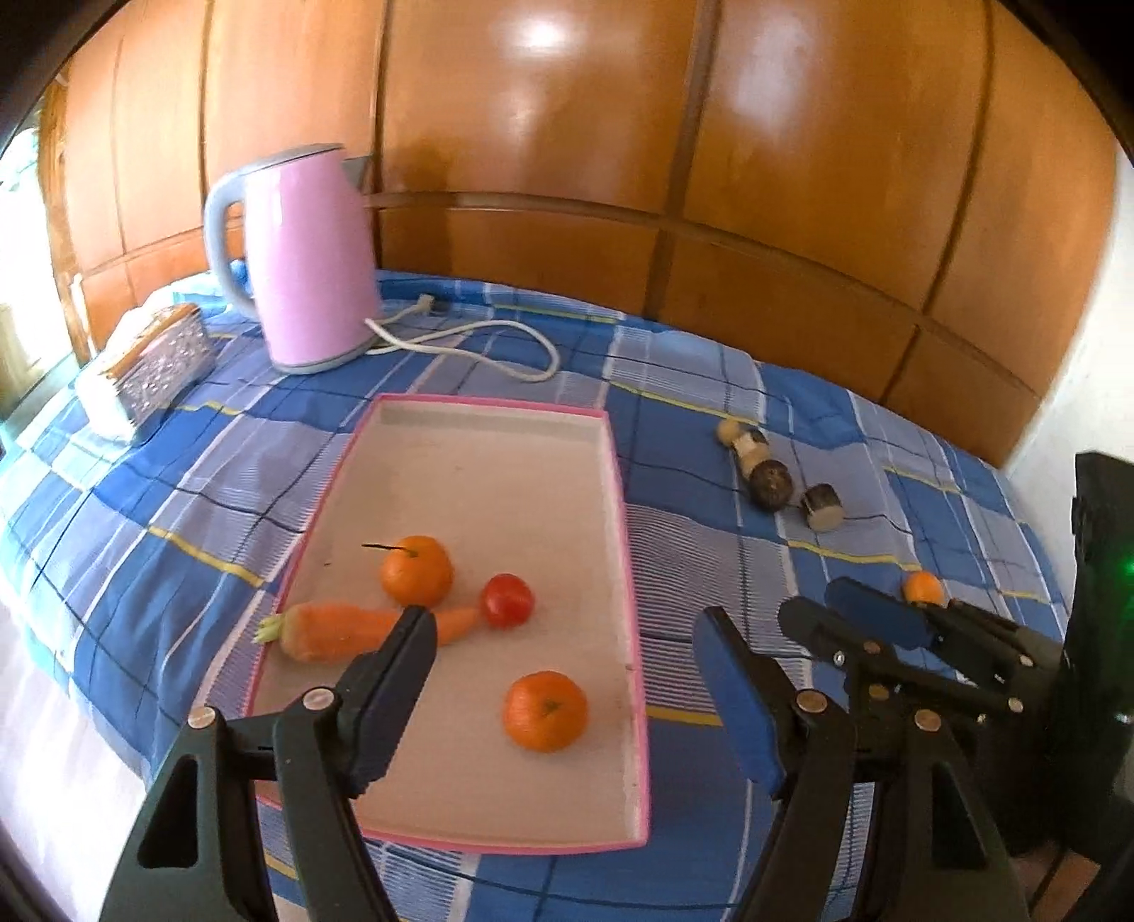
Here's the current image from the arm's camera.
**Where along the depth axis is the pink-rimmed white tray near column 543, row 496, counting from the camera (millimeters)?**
310mm

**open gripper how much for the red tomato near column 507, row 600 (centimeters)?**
2.9cm

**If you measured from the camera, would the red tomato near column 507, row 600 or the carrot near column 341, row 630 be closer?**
the carrot

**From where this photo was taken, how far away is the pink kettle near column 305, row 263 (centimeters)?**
32.6cm

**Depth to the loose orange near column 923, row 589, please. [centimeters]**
26.6cm

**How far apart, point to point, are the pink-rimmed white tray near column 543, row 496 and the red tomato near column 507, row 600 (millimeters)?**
103mm

